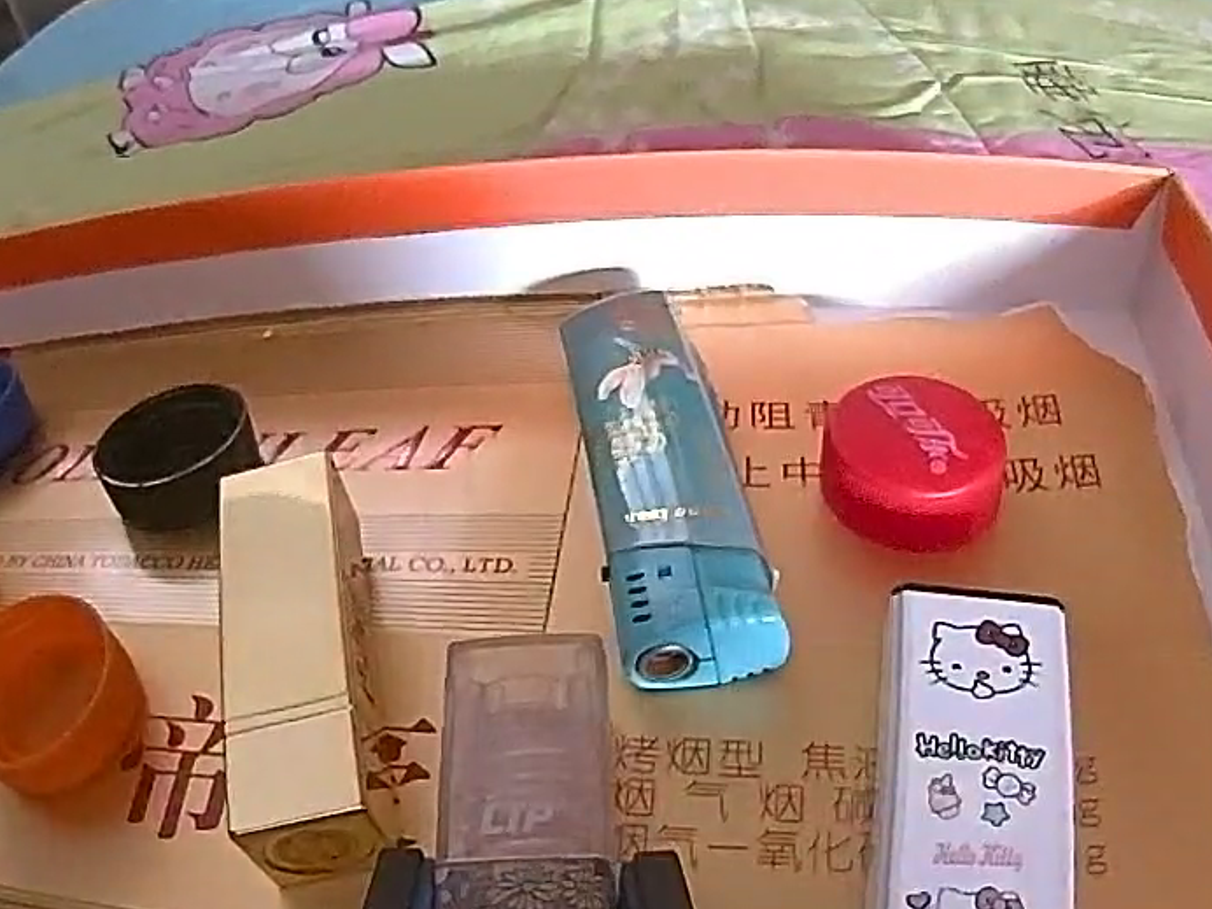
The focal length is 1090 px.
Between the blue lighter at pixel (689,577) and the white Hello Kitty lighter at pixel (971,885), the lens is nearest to the white Hello Kitty lighter.
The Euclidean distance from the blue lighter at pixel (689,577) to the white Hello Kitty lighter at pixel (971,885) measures 5.6 centimeters.
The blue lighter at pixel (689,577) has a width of 2.1 centimeters.
